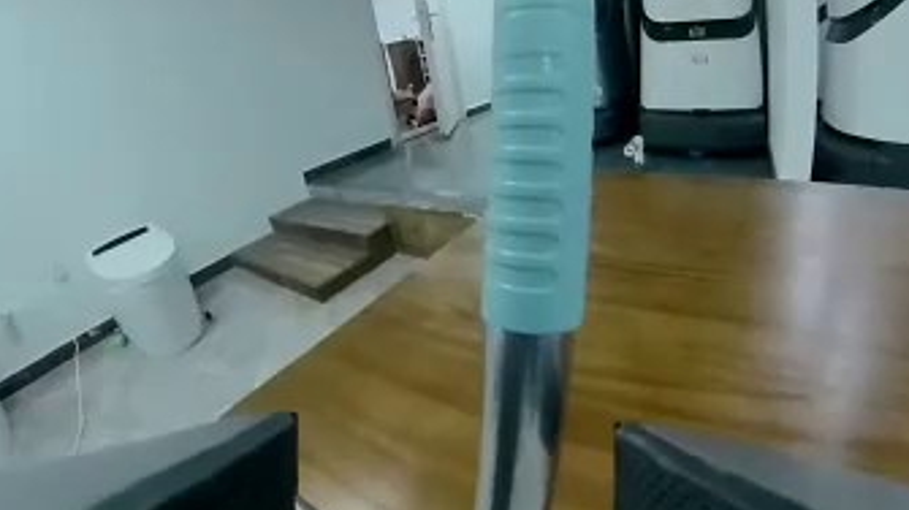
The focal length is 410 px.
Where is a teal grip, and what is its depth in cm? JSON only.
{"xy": [544, 28], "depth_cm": 7.5}
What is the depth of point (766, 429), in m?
0.193
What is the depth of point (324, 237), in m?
2.252
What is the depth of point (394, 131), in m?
3.464
